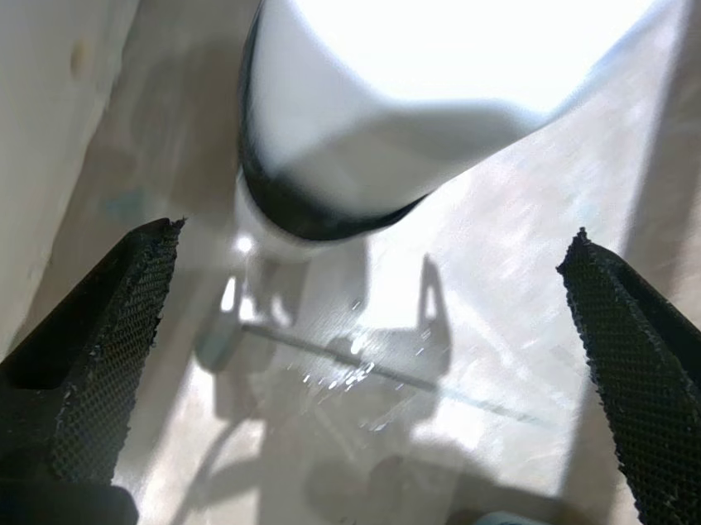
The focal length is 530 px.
Seen from the camera, the spot at pixel (471, 248) lies at a depth of 30.7 cm.
A string stretched from the spot at pixel (514, 376) to the spot at pixel (600, 430) would measure 6.0 cm.
Looking through the camera, the spot at pixel (514, 376) is about 30.5 cm away.
Seen from the camera, the spot at pixel (376, 350) lies at a depth of 29.0 cm.
The distance between the lens and the spot at pixel (600, 430) is 31.0 cm.
The distance separating the spot at pixel (229, 103) and the spot at pixel (563, 379) is roughly 24.3 cm.
